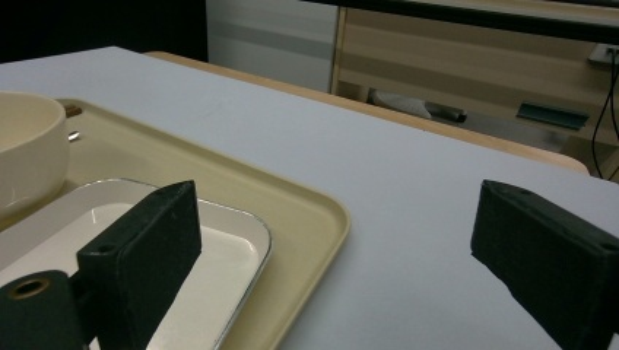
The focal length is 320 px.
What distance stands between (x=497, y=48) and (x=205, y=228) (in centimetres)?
132.1

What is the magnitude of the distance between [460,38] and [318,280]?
1.314 metres

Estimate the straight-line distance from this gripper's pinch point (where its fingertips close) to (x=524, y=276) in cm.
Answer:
5.9

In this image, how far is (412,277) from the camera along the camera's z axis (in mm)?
205

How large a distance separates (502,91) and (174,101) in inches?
49.68

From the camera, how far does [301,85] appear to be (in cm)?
158.3

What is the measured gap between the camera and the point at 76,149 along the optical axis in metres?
0.297

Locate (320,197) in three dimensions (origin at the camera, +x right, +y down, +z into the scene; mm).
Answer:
(9, 18, 253)

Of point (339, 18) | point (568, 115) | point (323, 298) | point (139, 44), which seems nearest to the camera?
point (323, 298)

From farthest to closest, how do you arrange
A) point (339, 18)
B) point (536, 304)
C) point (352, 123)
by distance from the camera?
point (339, 18), point (352, 123), point (536, 304)

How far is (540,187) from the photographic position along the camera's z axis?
12.20 inches

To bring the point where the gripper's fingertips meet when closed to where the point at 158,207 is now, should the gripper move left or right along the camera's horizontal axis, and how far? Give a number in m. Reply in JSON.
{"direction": "left", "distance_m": 0.045}

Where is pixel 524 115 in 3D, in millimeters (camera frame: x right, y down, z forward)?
(848, -230, 1238)

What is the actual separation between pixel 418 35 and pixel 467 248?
4.131ft

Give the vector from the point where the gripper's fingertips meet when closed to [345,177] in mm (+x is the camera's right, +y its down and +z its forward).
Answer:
(25, -4, 186)

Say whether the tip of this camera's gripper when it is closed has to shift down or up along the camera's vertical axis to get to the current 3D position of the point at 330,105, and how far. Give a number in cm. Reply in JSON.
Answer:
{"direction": "up", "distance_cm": 10.3}

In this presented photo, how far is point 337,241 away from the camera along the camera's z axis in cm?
21.1

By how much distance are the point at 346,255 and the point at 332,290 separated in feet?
0.102

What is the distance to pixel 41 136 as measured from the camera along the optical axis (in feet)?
0.619

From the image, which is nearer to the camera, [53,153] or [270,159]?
[53,153]

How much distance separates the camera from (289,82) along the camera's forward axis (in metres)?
1.607

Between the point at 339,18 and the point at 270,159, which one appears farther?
the point at 339,18

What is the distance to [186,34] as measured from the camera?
55.99 inches

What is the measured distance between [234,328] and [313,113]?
0.306m

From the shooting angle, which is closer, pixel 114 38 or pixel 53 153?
pixel 53 153

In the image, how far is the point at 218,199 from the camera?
0.831ft

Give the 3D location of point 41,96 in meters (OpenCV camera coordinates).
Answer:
(-0.199, -0.058, 0.234)
